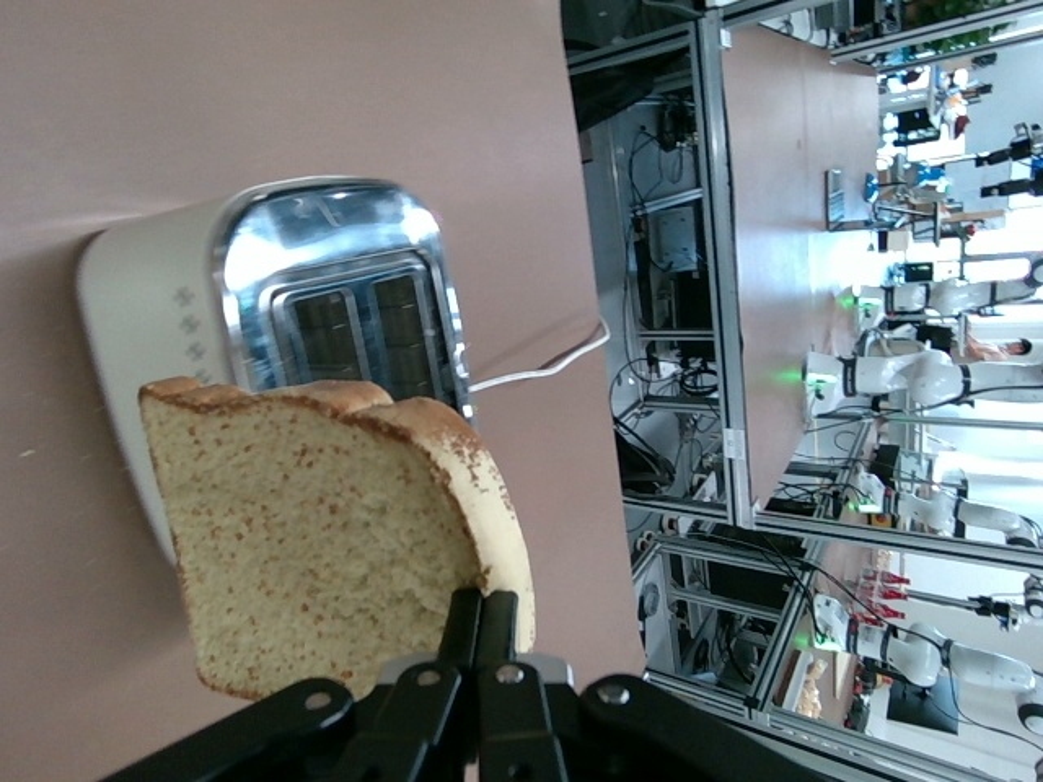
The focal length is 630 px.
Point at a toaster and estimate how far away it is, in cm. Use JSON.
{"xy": [299, 281], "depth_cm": 30.4}
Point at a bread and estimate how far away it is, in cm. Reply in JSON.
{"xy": [331, 509], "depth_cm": 17.1}
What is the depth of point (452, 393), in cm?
40.4
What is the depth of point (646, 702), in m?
0.105
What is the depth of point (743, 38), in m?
1.406
